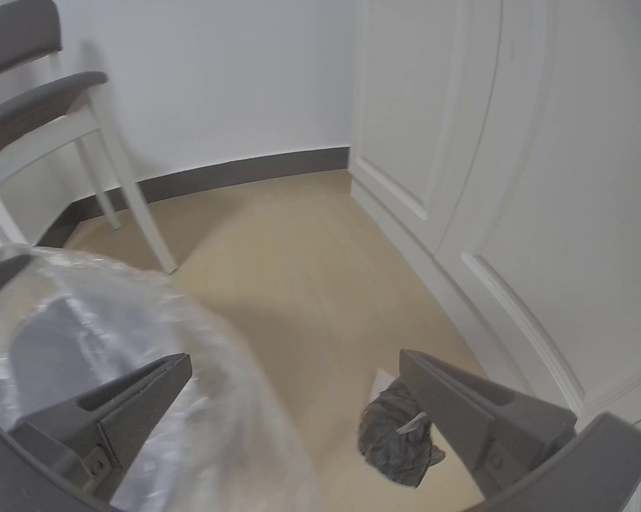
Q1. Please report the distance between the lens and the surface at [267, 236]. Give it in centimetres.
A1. 57.6 centimetres

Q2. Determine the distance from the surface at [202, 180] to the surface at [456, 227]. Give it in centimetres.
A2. 78.6 centimetres

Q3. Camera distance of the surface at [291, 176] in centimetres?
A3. 83.8 centimetres

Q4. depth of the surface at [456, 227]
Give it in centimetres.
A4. 34.8 centimetres

